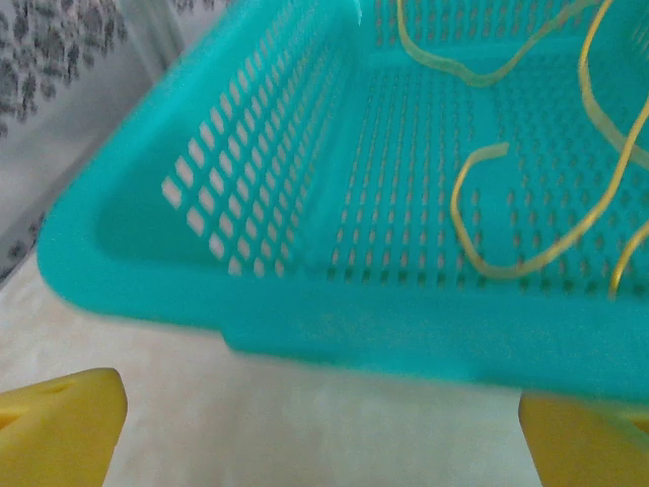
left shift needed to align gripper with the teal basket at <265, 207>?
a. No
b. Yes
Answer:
b
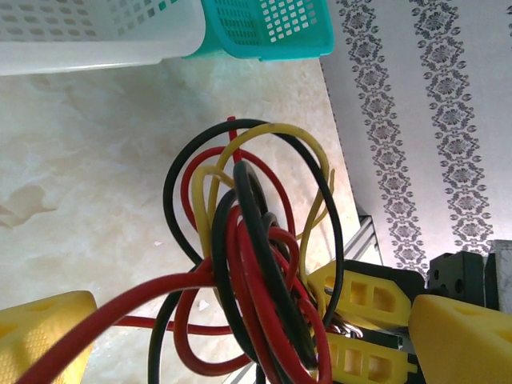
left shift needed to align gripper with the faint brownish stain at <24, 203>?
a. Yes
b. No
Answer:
a
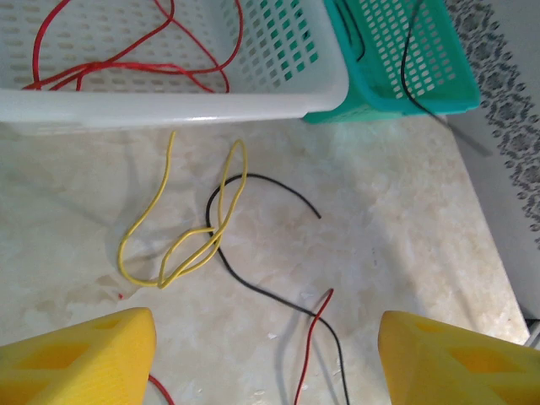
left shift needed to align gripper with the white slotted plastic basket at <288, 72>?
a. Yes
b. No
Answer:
b
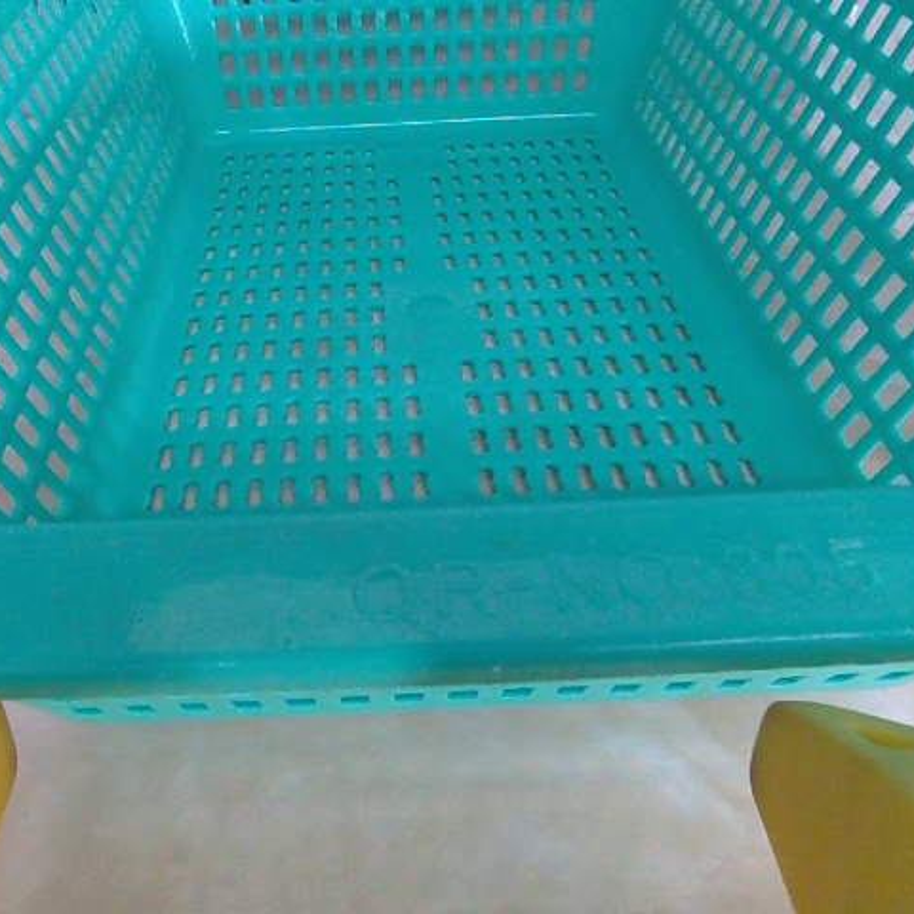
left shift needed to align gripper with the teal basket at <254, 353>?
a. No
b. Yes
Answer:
b
